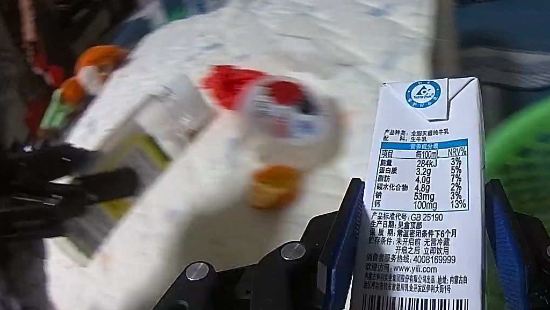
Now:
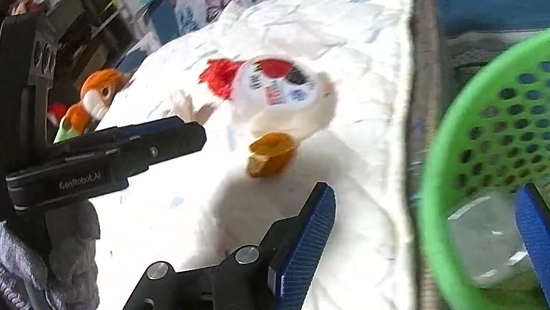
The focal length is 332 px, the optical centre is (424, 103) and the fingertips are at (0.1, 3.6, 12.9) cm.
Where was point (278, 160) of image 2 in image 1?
[279, 195]
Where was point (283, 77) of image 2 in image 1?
[293, 105]
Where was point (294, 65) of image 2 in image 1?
[305, 92]
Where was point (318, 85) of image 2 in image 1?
[329, 116]
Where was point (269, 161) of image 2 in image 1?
[270, 195]
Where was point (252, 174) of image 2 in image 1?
[252, 205]
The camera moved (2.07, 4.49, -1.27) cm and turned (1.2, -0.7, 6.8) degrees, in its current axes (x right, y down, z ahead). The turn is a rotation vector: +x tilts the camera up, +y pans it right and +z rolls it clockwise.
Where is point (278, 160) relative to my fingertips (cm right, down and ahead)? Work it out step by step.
Match in image 1: (279, 195)
Lens distortion: too large to triangulate
Depth by eye ≈ 25.5 cm
Right of the camera ≈ -12.2 cm
Down from the camera ≈ 4.7 cm
Offset = (right, down, depth) - fingertips = (-12.2, 4.7, 25.5) - (0.1, 3.6, 12.9) = (-12.3, 1.1, 12.6) cm
Would the fingertips close on that exact spot? no
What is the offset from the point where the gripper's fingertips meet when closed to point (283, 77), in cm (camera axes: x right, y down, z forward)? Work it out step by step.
Match in image 1: (293, 105)
Lens distortion: small
Without the rotation = (293, 105) rotated by (-1.2, 0.7, -6.8) degrees = (299, 127)
Disparity in y = 127 - 77 = 50 px
Pixels from centre = 127 - 103 = 24 px
Depth = (focal length × move down - pixels from centre × move ahead) / disparity = (332 × 4.49 - 24 × (-1.27)) / 50 = (1490.68 - (-30.48)) / 50 = 1521.16 / 50 = 30.4 cm
Right of the camera ≈ -13.8 cm
Down from the camera ≈ -2.6 cm
Offset = (right, down, depth) - fingertips = (-13.8, -2.6, 30.4) - (0.1, 3.6, 12.9) = (-13.9, -6.2, 17.5) cm
Would the fingertips close on that exact spot? no
